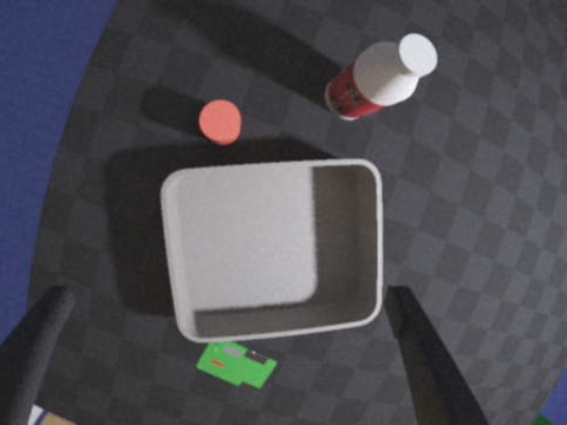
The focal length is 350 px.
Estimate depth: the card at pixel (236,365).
393 mm
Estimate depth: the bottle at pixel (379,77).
243 mm
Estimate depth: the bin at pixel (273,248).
379 mm
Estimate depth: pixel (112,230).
355 mm
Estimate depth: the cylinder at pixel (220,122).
302 mm
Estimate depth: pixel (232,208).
367 mm
